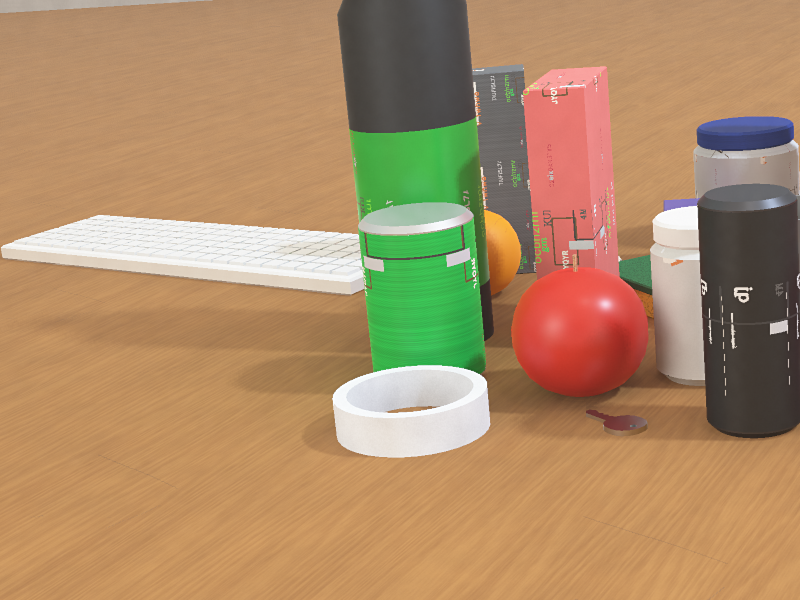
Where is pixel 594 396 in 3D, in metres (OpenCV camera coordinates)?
(0.119, 0.059, 0.922)

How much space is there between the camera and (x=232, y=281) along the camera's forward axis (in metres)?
1.28

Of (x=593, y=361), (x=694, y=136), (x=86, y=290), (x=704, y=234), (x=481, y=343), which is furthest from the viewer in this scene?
(x=694, y=136)

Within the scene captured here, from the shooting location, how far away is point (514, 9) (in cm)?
356.5

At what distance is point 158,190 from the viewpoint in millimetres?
1736

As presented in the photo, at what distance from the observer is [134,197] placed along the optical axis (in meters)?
1.71

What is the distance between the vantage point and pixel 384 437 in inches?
33.64

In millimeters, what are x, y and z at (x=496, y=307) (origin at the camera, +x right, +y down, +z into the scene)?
(73, 6, 1132)

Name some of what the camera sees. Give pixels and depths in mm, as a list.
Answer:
- can (422,287): 934 mm

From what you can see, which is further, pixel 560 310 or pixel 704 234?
pixel 560 310

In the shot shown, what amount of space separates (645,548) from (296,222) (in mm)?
835

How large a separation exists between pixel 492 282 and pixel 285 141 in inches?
35.67

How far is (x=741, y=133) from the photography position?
1.19 m

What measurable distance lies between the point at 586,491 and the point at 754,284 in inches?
5.65

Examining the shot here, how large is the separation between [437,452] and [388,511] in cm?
8.1

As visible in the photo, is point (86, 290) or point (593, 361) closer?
point (593, 361)

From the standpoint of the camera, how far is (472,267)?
3.123 feet

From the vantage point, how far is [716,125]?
123.2 cm
